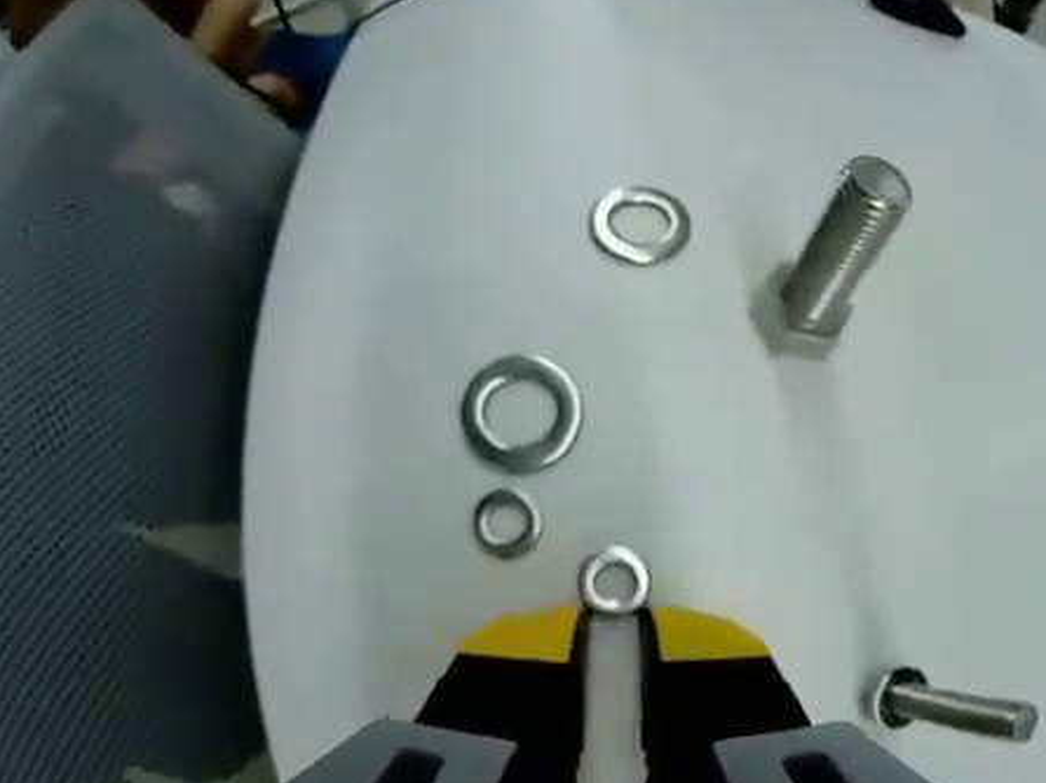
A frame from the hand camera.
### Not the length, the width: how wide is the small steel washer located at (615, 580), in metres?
about 0.018m

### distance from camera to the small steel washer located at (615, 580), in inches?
about 5.0in

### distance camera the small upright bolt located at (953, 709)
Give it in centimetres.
about 7.8cm

